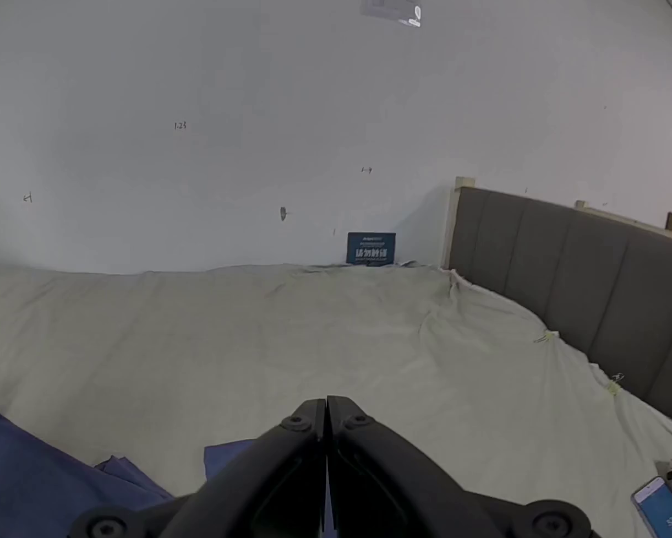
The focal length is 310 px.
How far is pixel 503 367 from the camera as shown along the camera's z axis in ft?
1.66

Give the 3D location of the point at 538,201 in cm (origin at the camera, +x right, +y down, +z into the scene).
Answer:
(50.7, -16.6, 66.7)

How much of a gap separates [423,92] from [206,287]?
0.95 m

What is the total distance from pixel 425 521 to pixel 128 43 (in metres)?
1.22

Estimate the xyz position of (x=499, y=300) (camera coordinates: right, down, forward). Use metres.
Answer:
(0.406, 0.079, 0.709)

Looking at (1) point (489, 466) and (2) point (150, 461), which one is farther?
(1) point (489, 466)

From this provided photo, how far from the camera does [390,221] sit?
109.0 cm

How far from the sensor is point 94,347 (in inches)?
18.81

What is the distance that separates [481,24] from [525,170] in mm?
641

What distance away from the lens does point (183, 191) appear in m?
0.90

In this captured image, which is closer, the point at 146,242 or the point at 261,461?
the point at 261,461

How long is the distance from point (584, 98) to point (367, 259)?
4.639 feet

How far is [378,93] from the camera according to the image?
93.5cm

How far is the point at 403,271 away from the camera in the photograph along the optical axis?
0.98 metres

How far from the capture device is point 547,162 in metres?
1.16

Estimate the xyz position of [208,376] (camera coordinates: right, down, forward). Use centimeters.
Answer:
(-20.6, 17.5, 46.3)

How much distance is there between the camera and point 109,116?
0.76m

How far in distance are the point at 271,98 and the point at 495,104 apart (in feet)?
2.80

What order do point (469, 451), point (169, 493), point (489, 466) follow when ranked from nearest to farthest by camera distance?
1. point (169, 493)
2. point (489, 466)
3. point (469, 451)

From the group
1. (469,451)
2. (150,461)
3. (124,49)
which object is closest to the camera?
(150,461)

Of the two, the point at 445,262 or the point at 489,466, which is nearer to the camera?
the point at 489,466

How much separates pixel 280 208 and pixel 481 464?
0.89 metres

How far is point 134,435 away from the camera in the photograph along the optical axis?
0.32 m
